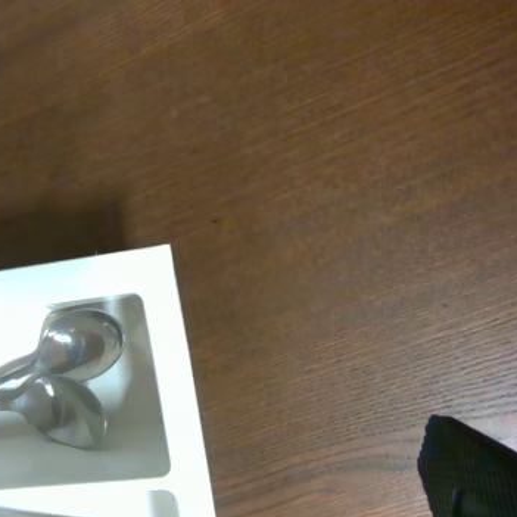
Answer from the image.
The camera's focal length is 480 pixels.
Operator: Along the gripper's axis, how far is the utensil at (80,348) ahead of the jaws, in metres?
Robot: 0.155 metres
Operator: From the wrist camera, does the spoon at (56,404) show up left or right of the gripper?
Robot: Left
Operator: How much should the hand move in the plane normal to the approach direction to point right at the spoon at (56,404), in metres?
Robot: Left by 0.077 metres, down by 0.118 metres
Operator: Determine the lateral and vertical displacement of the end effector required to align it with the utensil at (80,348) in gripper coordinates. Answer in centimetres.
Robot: Left by 6.3 centimetres, down by 8.6 centimetres
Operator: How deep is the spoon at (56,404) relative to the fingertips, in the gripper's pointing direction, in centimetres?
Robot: 14.5 centimetres
